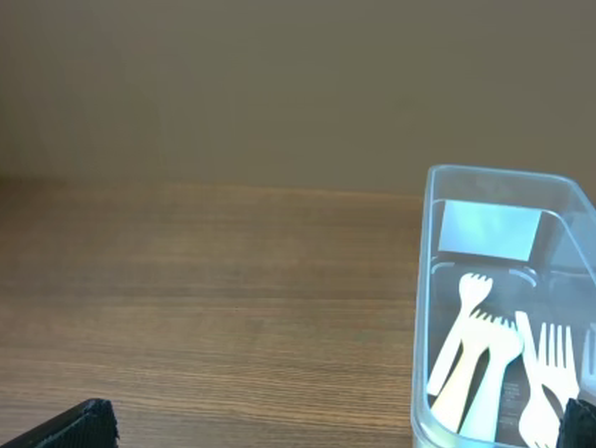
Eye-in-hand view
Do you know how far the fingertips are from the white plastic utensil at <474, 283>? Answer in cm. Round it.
It measures 37 cm.
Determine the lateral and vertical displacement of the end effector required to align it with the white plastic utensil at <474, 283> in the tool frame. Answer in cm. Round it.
The gripper should go 13 cm right and 14 cm down.
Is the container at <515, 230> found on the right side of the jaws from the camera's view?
yes
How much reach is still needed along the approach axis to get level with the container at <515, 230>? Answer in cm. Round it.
The container at <515, 230>: 34 cm.
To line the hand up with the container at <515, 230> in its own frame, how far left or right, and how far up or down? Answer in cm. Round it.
To line the gripper up with the container at <515, 230> in its own frame, it should move 17 cm right and 10 cm down.
